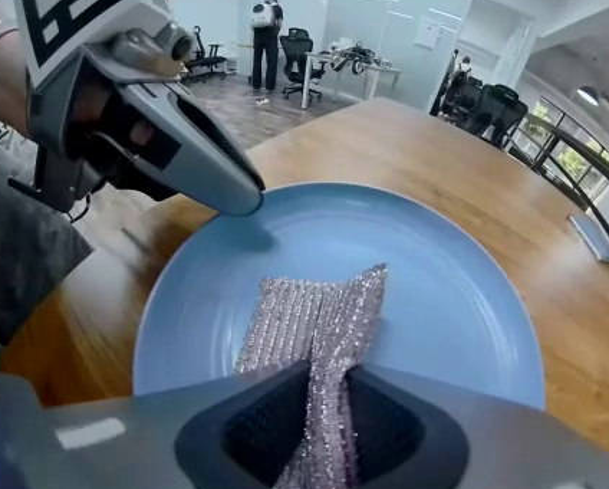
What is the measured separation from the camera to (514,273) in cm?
17.8

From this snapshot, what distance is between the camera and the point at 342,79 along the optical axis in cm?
287.6

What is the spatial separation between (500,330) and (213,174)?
22.2 centimetres

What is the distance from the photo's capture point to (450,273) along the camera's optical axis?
153mm

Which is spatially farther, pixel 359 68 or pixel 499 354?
pixel 359 68

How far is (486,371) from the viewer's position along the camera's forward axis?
105mm

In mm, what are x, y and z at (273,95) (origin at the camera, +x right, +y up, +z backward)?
(-499, 2262, -2962)

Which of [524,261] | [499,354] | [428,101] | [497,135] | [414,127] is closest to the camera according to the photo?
[499,354]

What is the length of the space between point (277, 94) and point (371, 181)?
142.61 inches

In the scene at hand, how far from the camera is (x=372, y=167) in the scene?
0.279 metres

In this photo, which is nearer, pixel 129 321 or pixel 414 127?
pixel 129 321

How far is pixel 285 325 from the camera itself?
12.0 cm

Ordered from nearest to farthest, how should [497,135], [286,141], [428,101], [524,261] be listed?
[524,261] → [286,141] → [497,135] → [428,101]

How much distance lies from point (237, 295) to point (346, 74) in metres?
3.789

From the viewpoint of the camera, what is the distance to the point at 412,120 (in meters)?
0.494

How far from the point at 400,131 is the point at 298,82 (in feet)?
10.220

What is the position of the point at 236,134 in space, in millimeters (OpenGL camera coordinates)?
(-682, 1083, -1996)

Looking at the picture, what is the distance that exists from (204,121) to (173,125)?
6.4cm

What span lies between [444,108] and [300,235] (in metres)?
4.690

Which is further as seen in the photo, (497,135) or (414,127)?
(497,135)

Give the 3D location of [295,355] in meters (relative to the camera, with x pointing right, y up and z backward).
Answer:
(-0.006, -0.061, -0.111)

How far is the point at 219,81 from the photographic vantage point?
11.609ft

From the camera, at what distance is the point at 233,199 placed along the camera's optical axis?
0.420ft
